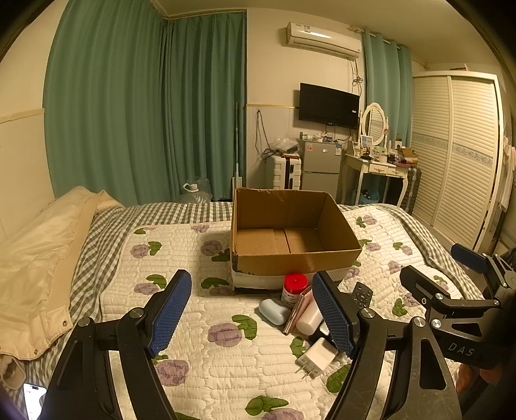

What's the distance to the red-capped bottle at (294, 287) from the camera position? about 26.7 centimetres
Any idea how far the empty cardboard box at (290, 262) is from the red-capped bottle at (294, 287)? about 3.7 centimetres
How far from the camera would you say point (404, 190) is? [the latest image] about 163.4 centimetres
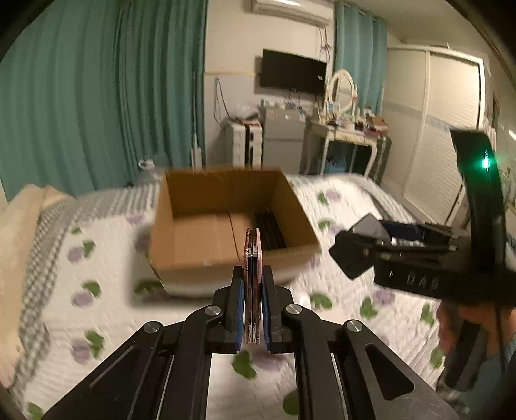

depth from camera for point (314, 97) about 173.7 centimetres
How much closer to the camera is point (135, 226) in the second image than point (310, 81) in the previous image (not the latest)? 122.4 centimetres
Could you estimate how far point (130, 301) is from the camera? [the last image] about 23.9 centimetres
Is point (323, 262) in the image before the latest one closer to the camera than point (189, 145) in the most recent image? yes
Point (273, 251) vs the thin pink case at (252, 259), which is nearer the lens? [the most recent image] the thin pink case at (252, 259)
